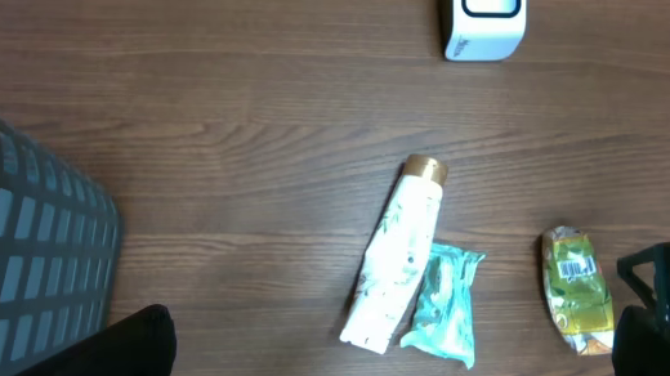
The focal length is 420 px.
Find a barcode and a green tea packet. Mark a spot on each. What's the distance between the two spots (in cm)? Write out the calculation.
Barcode: at (581, 268), depth ≈ 43.8 cm
Green tea packet: at (441, 335), depth ≈ 42.5 cm
Offset across the image ≈ 16.3 cm
Depth offset = 43.8 - 42.5 = 1.3 cm
Distance = √(offset across the image² + depth offset²) = √(16.3² + 1.3²) = 16.4 cm
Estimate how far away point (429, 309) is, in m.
0.433
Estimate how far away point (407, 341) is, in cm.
42.5
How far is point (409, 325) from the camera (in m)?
0.456
